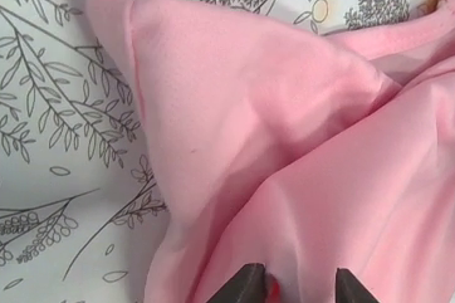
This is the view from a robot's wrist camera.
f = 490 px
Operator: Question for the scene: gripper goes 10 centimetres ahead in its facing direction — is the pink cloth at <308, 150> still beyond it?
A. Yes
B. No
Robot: B
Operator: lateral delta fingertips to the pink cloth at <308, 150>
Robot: right: 0.4 centimetres
